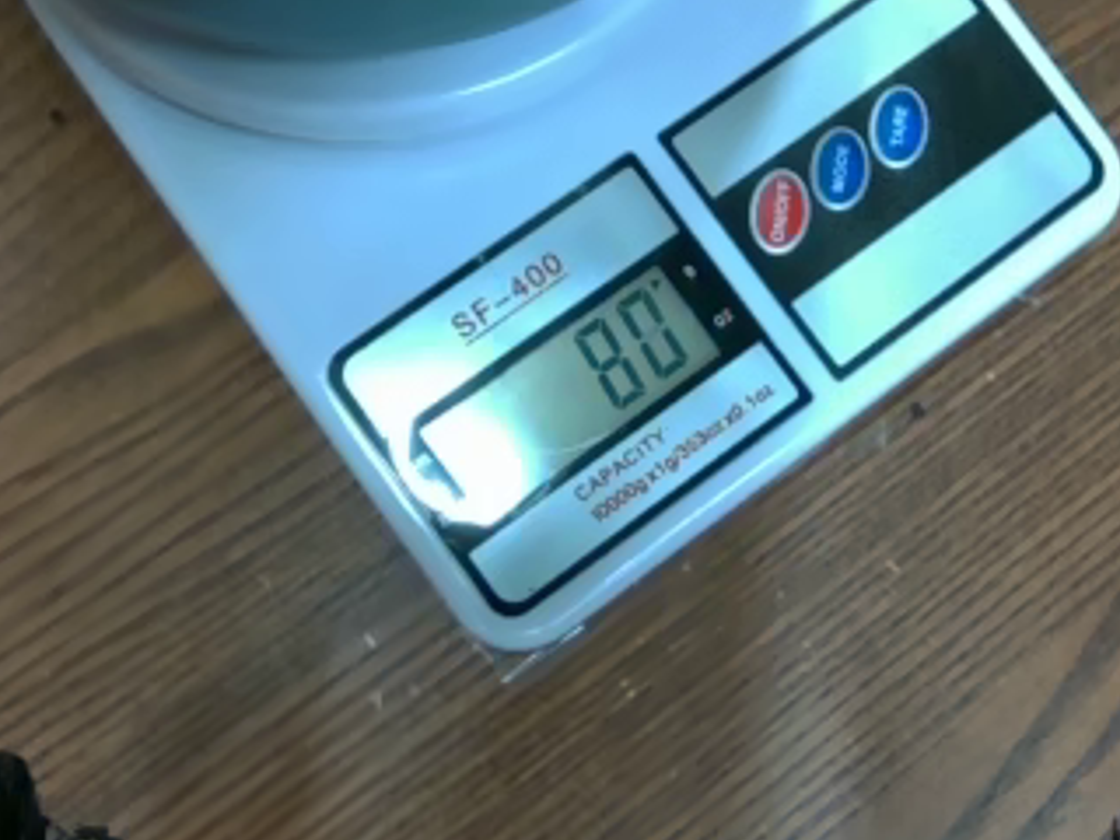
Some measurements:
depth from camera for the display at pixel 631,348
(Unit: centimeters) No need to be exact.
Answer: 20cm.
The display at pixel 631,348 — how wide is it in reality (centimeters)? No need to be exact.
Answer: 2cm.
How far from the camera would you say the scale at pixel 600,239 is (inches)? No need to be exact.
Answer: 8in.
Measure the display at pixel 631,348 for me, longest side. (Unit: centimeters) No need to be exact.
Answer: 5cm.
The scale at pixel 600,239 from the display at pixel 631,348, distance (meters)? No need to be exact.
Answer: 0.02m.
